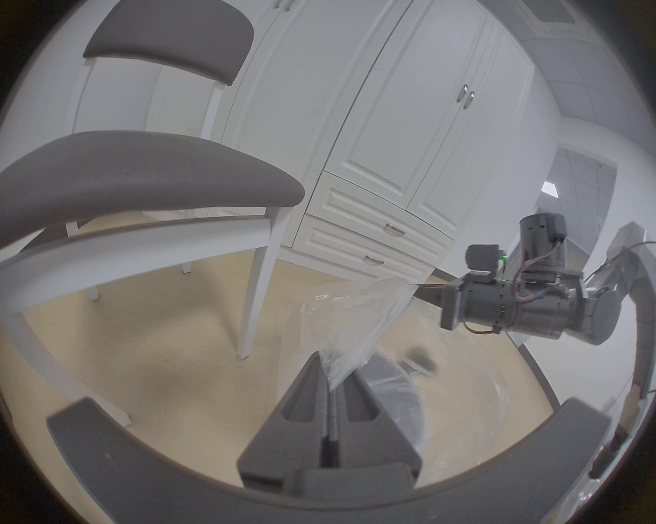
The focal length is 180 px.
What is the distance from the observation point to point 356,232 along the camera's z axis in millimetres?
765

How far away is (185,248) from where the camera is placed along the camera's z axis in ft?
0.45

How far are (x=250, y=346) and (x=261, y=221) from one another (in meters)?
0.32

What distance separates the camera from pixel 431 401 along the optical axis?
18.88 inches

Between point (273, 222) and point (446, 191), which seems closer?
point (273, 222)

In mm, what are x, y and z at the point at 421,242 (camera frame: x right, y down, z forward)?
(469, -98, 821)

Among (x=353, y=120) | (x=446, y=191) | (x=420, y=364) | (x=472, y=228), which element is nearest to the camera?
(x=353, y=120)

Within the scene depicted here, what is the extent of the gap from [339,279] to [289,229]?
359 millimetres

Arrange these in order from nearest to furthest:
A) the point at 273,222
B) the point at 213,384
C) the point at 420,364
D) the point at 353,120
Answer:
the point at 273,222
the point at 213,384
the point at 353,120
the point at 420,364

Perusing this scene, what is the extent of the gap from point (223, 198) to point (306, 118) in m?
0.59

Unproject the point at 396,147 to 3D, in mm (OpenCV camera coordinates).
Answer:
(263, -443, 584)

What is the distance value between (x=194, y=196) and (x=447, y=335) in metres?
1.21

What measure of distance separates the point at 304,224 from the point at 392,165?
428 millimetres

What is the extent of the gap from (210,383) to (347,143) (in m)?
0.83

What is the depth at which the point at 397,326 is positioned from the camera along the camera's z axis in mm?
772

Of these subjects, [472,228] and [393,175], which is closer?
[393,175]

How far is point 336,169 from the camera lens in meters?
0.62

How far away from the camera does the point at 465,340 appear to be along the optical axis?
0.91m

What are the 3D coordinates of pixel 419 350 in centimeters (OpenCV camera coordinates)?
(40.8, 39.4, 68.9)

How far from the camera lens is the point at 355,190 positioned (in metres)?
0.66

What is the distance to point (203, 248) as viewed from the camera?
155 mm

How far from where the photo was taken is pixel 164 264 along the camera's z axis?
0.12m

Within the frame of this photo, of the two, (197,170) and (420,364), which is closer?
(197,170)
